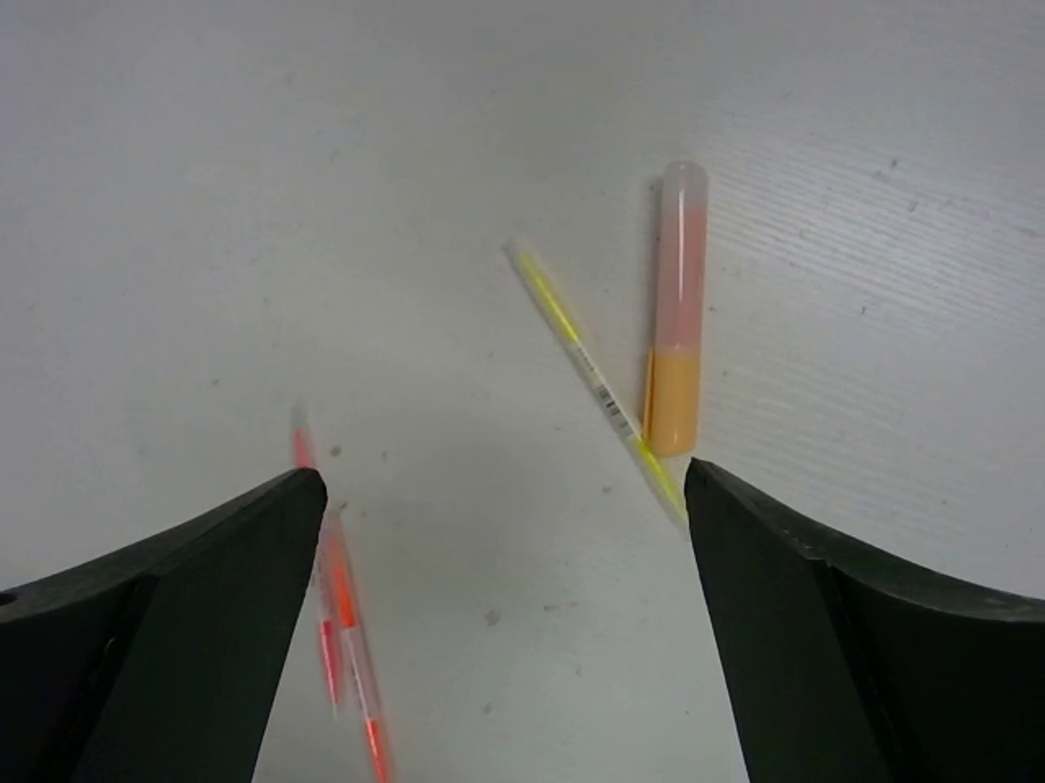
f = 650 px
The orange-pink highlighter measures 1.8 centimeters across.
The actual length of the orange-pink highlighter is close to 12.3 centimeters.
The estimated distance from the pen seen at (549, 302) to the orange-pink highlighter seen at (673, 371) is 6.2 centimeters.
